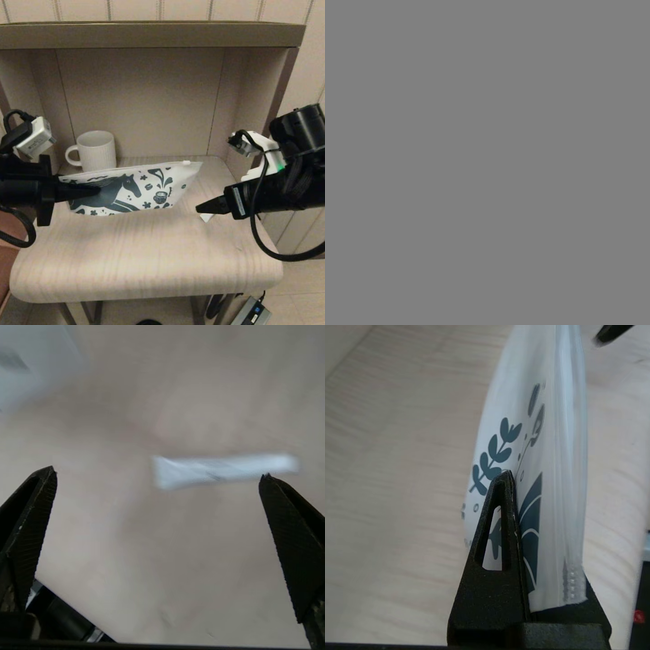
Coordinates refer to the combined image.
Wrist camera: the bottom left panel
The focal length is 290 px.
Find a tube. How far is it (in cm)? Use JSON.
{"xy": [223, 468], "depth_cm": 16.0}
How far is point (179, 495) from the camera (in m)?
0.173
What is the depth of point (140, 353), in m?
0.182
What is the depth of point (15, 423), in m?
0.201
